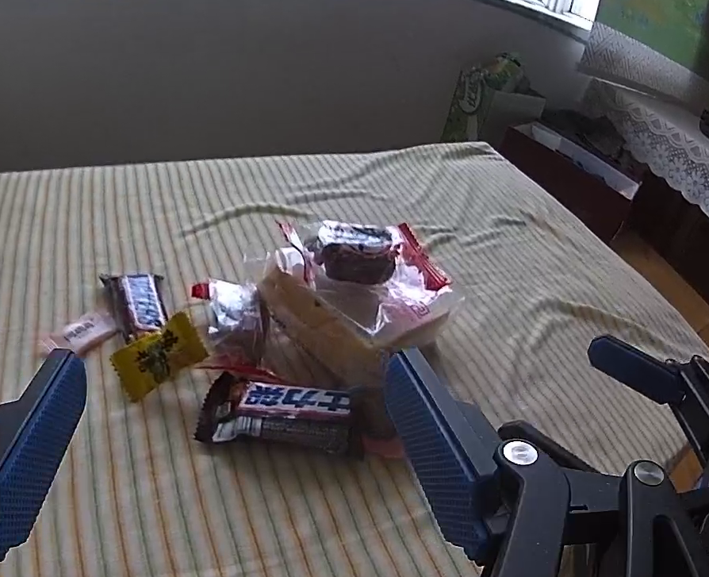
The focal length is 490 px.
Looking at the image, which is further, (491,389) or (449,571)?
(491,389)

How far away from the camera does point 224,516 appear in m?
0.197

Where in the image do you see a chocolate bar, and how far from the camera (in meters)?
[285, 412], 0.227 meters

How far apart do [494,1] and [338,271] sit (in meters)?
0.969

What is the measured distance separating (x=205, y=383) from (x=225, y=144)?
695 mm

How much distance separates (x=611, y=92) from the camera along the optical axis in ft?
3.891

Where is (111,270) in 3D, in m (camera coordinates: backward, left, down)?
(-0.291, 0.158, -0.010)

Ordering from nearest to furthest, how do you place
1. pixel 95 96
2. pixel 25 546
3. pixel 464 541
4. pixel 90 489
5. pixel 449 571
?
pixel 464 541 → pixel 25 546 → pixel 90 489 → pixel 449 571 → pixel 95 96

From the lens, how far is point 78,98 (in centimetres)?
65.9

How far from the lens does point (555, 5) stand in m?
1.913

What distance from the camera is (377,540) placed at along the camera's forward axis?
209 millimetres

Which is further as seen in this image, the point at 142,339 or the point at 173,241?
the point at 173,241

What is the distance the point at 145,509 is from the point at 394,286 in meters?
0.167

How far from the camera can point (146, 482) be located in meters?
0.196

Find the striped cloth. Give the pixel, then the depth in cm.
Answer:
(165, 531), 18.2 cm

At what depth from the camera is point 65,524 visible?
166mm

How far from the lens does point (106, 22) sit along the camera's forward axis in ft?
1.988

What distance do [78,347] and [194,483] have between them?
101 mm

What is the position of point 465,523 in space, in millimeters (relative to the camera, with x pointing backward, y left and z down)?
(-78, -21, 41)
